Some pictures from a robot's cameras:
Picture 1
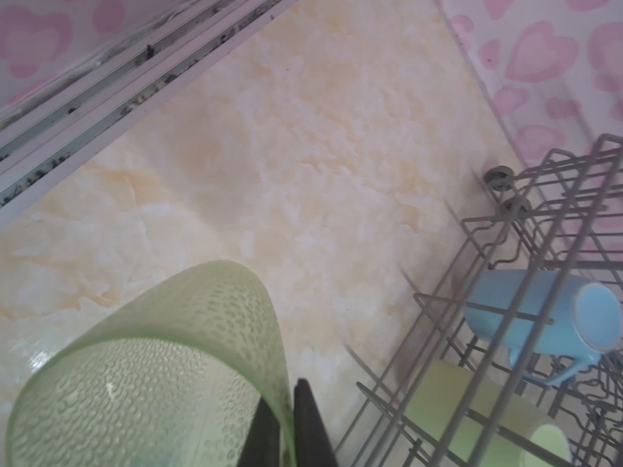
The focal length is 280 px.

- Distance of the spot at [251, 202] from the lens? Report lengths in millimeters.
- 276 millimeters
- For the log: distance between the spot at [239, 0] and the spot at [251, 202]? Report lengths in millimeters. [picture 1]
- 225 millimeters
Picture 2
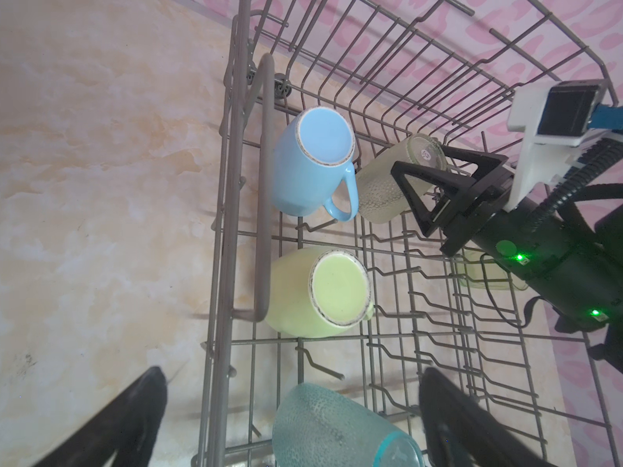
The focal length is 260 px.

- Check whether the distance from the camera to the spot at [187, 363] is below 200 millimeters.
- no
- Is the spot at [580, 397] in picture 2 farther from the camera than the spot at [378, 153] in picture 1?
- yes
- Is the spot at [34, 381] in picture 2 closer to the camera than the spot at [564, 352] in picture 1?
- yes
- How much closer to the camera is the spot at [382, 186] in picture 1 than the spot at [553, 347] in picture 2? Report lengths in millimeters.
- 354 millimeters
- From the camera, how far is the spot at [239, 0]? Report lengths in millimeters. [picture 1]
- 316 millimeters
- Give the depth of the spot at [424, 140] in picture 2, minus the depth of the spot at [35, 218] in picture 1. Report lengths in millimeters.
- 108 millimeters
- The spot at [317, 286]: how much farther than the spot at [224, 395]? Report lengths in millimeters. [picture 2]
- 63 millimeters
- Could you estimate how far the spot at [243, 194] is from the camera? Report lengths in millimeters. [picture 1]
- 272 millimeters
